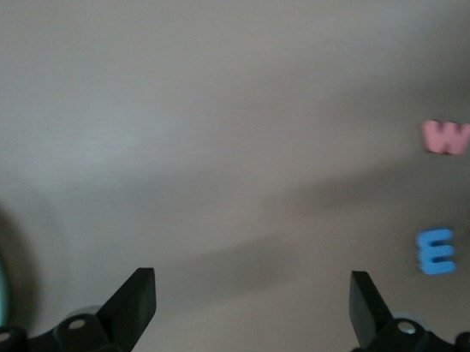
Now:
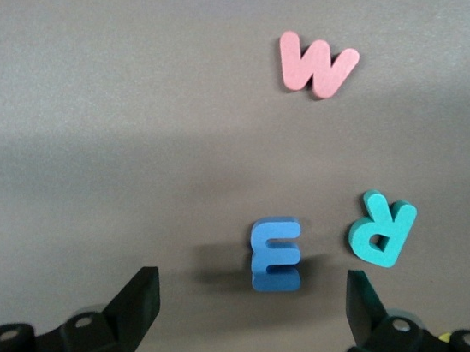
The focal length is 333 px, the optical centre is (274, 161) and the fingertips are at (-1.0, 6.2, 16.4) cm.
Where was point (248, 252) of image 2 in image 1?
[416, 251]
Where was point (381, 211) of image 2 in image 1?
out of view
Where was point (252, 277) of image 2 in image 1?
[423, 266]
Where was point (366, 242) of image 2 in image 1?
out of view
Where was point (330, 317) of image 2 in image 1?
out of view
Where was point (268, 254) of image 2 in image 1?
[431, 251]
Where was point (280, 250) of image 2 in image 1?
[438, 247]
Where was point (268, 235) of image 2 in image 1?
[429, 239]
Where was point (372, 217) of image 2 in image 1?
out of view
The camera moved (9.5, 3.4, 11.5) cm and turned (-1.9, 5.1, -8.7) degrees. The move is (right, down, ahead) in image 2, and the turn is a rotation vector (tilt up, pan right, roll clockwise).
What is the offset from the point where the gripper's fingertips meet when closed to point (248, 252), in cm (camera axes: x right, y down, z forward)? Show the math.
Match in image 1: (416, 251)
Lens distortion: small
Corrected for the turn = (416, 251) rotated by (1.9, -5.1, 8.7) degrees = (368, 254)
Disparity in x = 368 - 248 = 120 px
Pixels from centre = 368 - 274 = 94 px
Depth = (focal length · move right - pixels from centre · move ahead) / disparity = (333 · 9.5 - 94 · 11.5) / 120 = (3163.5 - 1081) / 120 = 2082.5 / 120 = 17.4 cm
Right of the camera = (x - centre x) · depth / focal length = (248 - 274) · 17.4 / 333 = -1.4 cm
Down from the camera = (y - centre y) · depth / focal length = (252 - 161) · 17.4 / 333 = 4.8 cm
Offset = (right, down, depth) - fingertips = (-1.4, 4.8, 17.4) - (-1.0, 6.2, 16.4) = (-0.4, -1.4, 1.0) cm
Between the fingers? maybe
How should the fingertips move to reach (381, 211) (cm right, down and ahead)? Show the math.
Match in image 1: out of view, so can't triangulate
Depth by eye ≈ 15.8 cm
Right of the camera = (x - centre x) · depth / focal length = (381 - 274) · 15.8 / 333 = 5.1 cm
Down from the camera = (y - centre y) · depth / focal length = (211 - 161) · 15.8 / 333 = 2.4 cm
Offset = (right, down, depth) - fingertips = (5.1, 2.4, 15.8) - (-1.0, 6.2, 16.4) = (6.1, -3.8, -0.6) cm
Between the fingers? no
